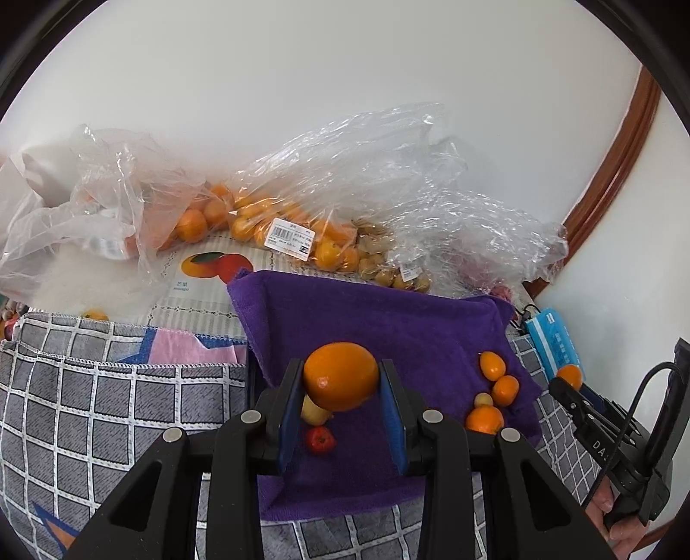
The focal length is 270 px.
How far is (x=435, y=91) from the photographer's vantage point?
0.858 feet

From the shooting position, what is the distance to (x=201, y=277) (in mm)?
250

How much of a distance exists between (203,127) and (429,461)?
38.8 cm

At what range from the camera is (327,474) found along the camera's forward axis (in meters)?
0.173

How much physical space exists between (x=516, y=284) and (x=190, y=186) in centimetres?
57.1

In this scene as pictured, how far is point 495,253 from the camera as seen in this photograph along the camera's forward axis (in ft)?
1.009

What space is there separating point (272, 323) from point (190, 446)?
0.550 feet

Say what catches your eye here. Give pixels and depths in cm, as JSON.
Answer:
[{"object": "purple towel", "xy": [388, 327], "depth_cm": 29.2}]

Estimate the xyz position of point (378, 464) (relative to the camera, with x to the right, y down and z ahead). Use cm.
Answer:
(3.2, 13.8, 19.0)

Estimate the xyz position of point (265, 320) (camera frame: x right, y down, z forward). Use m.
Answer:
(-0.062, 0.017, 0.212)

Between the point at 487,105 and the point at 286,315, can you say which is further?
the point at 487,105

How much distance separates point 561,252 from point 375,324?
244 millimetres

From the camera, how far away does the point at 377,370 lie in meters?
0.110

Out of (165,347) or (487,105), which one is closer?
(165,347)

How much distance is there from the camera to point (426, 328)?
0.313 m

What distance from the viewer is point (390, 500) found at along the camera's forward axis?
0.477 feet

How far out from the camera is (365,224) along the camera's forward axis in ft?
1.125

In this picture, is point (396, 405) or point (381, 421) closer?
point (396, 405)
